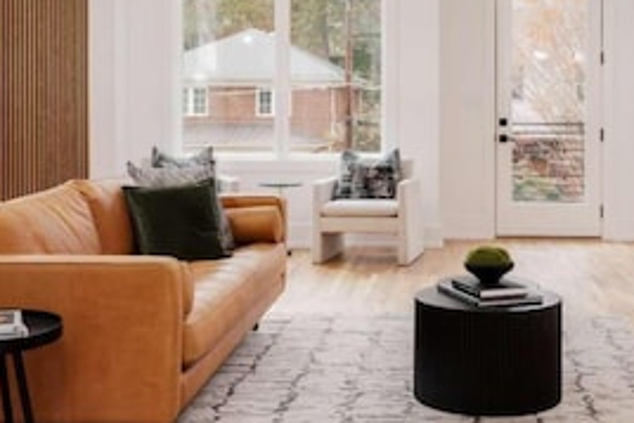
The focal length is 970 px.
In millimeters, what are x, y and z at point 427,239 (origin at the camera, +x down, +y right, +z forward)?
(225, 895, 7813)

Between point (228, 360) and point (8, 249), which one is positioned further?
point (228, 360)

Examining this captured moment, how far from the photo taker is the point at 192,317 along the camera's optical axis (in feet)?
11.1

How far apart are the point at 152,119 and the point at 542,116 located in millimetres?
3273

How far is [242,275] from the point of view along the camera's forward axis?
4.14 m

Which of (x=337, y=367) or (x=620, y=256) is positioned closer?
(x=337, y=367)

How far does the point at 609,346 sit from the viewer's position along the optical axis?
454 centimetres

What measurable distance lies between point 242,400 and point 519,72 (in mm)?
4987

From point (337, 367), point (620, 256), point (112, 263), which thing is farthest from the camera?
point (620, 256)

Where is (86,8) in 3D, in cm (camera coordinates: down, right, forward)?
(-165, -185, 792)

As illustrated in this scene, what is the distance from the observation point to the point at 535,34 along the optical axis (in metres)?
8.01

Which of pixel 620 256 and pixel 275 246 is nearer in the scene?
pixel 275 246

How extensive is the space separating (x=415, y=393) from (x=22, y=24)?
17.9 ft

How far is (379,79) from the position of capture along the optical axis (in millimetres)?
7939

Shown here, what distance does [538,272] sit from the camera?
660 cm

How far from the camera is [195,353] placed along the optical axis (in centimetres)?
331

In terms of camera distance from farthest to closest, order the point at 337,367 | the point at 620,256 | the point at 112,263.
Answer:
1. the point at 620,256
2. the point at 337,367
3. the point at 112,263

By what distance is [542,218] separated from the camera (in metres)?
8.13

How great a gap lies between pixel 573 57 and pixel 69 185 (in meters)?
5.07

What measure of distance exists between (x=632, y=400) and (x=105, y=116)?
5207mm

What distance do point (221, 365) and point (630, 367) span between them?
1.76 m

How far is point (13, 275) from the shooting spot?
312 centimetres

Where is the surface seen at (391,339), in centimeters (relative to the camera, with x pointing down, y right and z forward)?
(62, 37, 479)
